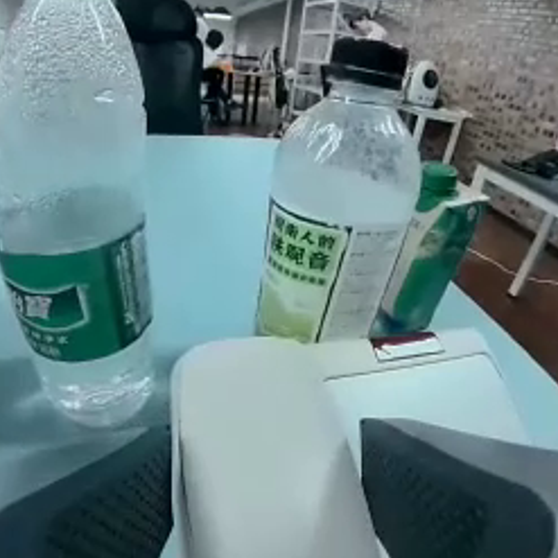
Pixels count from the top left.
Tell me how wide the shorter bottle seen at <349, 166> is. (Unit: centimeters)
Answer:
5.5 cm.
please estimate depth for the shorter bottle seen at <349, 166>
(Unit: centimeters)
Answer:
12.1 cm.
